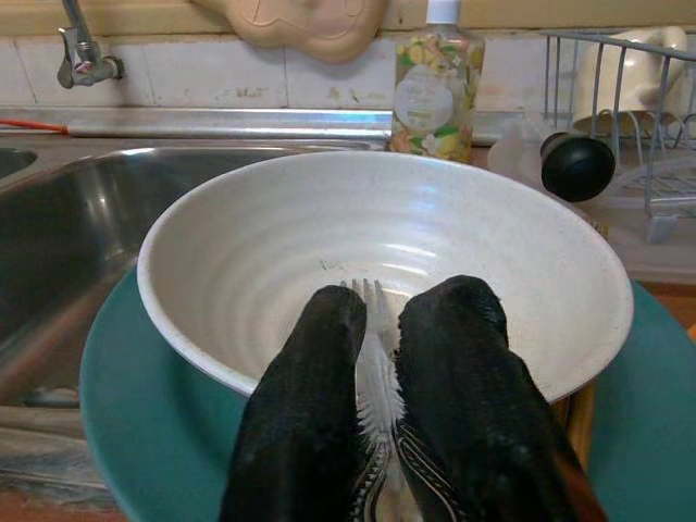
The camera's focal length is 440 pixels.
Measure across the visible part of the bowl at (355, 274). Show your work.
Real size ≈ 16.0 cm
Edge pixels: (137, 270), (627, 279)
Size in pixels = √((627 − 137)² + (279 − 270)²) = 490 px
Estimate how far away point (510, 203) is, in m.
0.204
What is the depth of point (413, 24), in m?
0.490
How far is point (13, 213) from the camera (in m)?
0.438
